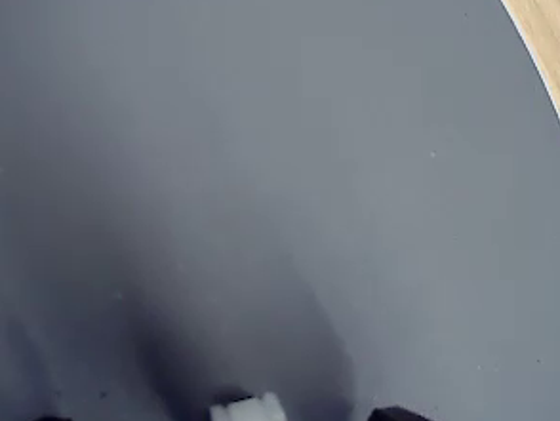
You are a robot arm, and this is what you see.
1. Give me the depth of the spot at pixel (370, 322).
9.7 centimetres
2. Give me the depth of the spot at pixel (140, 294).
9.0 centimetres
3. Give me the depth of the spot at pixel (248, 275).
9.3 centimetres
4. Give me the depth of the spot at pixel (157, 267).
9.0 centimetres
